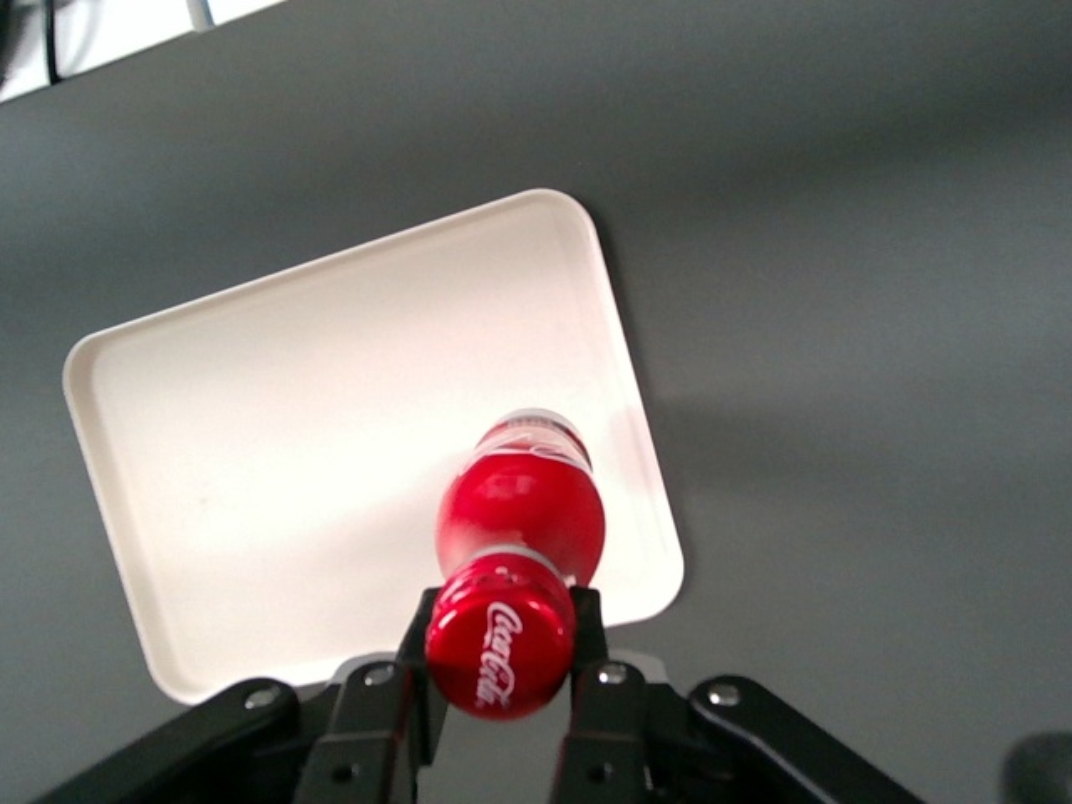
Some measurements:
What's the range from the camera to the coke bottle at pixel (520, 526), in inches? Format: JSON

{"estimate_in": 6.3}

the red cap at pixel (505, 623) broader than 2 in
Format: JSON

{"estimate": false}

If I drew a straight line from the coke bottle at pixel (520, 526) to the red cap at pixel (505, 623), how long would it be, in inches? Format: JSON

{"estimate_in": 1.7}

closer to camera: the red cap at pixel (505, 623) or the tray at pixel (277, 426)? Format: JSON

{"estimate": "red cap"}

